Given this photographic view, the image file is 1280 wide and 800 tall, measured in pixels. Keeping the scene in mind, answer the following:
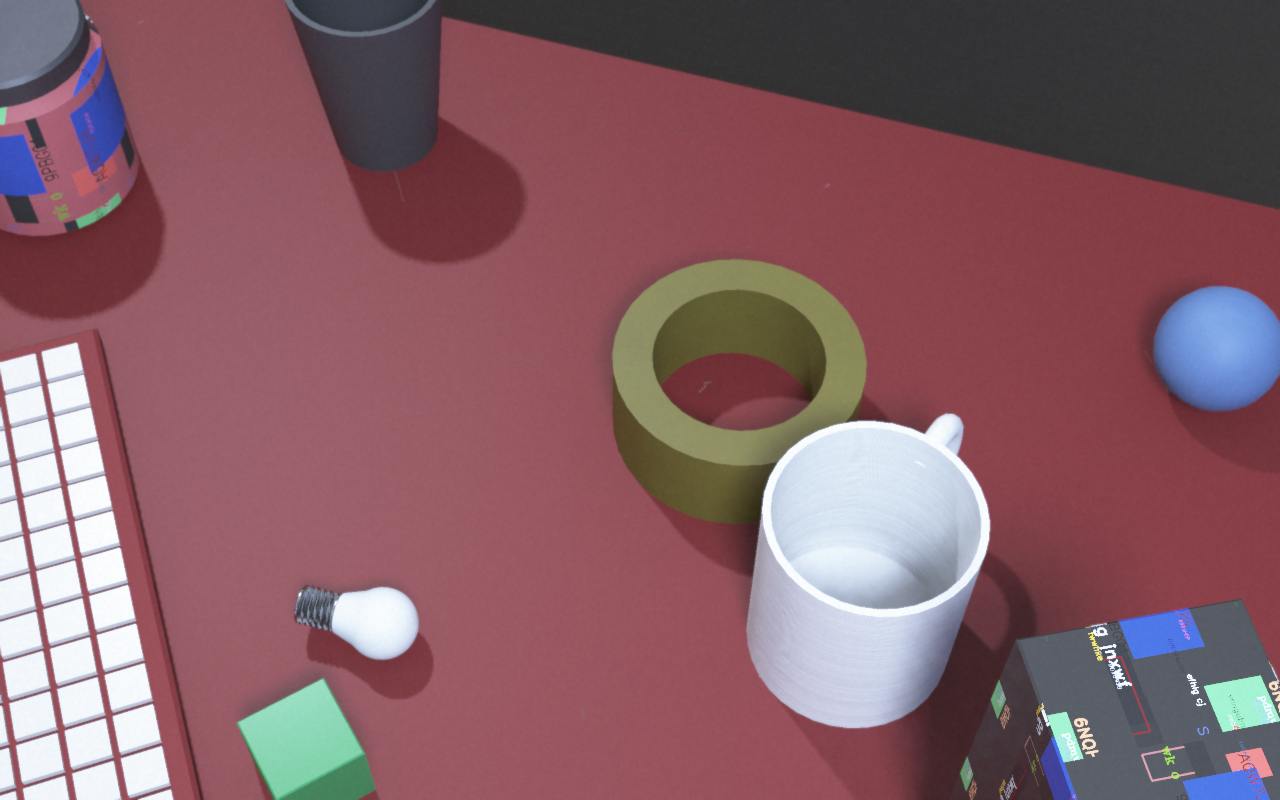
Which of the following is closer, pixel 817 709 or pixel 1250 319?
pixel 817 709

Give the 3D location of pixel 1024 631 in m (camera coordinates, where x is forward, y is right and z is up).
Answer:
(0.739, 0.163, -0.098)

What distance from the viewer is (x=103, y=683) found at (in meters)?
0.70

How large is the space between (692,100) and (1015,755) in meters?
0.48

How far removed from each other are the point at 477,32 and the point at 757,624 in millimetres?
397

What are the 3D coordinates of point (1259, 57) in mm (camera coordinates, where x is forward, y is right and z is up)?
(1155, 411, 227)

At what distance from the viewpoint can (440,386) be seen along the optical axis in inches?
31.78

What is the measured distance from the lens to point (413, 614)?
28.19 inches

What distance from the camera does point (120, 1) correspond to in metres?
0.95

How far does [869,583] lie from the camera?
746 mm

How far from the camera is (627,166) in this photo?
886 mm

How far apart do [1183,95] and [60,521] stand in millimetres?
814

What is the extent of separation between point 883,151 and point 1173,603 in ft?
0.92

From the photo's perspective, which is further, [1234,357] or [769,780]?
[1234,357]

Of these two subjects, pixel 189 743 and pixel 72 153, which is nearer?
pixel 189 743

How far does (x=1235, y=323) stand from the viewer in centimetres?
76.2

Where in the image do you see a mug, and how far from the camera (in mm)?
[865,551], 755 mm

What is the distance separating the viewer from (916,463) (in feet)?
2.26
